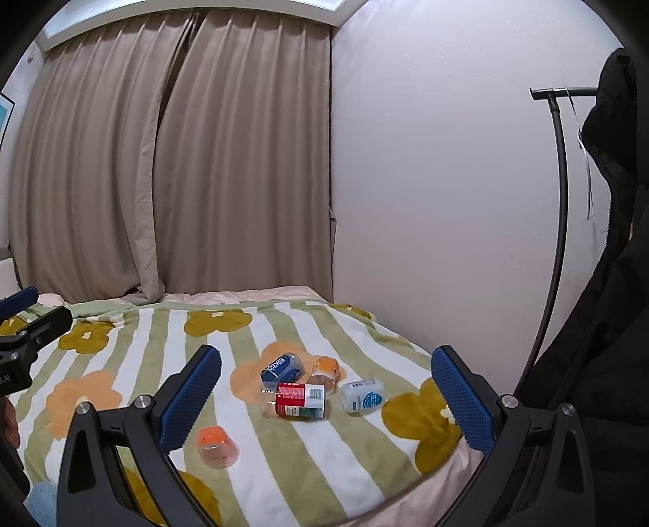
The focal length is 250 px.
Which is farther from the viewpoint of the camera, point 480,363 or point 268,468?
point 480,363

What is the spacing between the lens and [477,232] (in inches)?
23.85

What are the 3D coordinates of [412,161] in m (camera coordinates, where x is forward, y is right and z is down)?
(0.786, 0.315, -0.408)

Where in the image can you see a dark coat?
(609, 284)

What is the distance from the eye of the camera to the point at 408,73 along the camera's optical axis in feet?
2.271

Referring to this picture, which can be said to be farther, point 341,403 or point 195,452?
point 341,403

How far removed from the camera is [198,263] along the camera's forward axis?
1134 mm

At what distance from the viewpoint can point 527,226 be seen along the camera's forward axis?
46.2cm

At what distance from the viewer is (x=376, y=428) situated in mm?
394

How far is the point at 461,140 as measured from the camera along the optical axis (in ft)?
1.937

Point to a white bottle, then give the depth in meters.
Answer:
[363, 395], 0.430 meters

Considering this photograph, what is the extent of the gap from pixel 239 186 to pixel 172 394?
1239 mm

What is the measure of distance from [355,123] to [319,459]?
4.188 ft

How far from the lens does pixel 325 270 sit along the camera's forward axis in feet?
4.510

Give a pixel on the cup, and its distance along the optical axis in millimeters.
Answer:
(217, 446), 297 millimeters

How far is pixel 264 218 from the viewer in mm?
1228

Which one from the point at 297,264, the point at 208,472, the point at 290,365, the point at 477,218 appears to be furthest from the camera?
the point at 297,264

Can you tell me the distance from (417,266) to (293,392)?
61.6cm

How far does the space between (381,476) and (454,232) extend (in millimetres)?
664

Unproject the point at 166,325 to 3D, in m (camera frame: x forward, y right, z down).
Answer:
(0.697, -0.520, 0.162)
